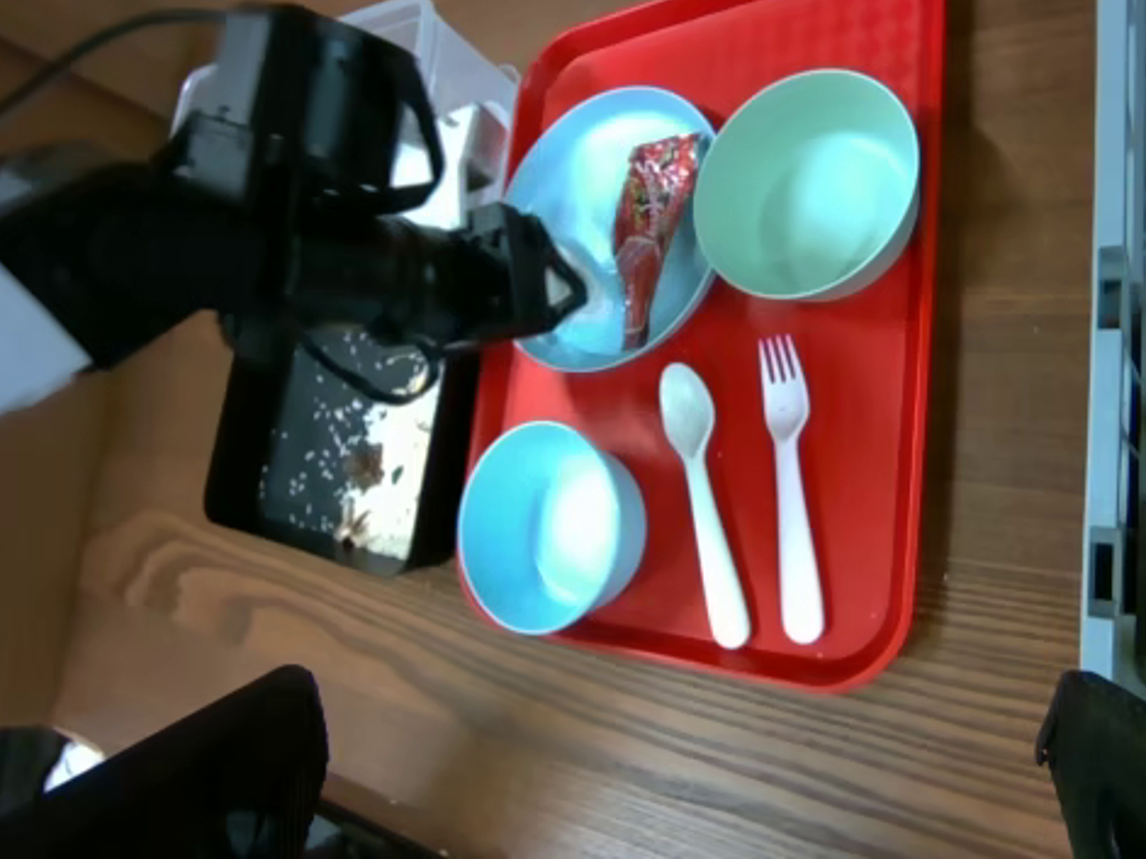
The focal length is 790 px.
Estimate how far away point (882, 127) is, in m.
0.398
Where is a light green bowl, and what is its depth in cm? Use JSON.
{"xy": [809, 173], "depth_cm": 43.5}
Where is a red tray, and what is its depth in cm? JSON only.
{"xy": [711, 42], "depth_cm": 49.3}
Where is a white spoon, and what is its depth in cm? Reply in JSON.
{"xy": [684, 395], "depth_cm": 44.9}
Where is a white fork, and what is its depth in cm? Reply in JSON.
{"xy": [787, 407], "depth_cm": 41.8}
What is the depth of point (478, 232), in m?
0.399
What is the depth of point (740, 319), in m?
0.449
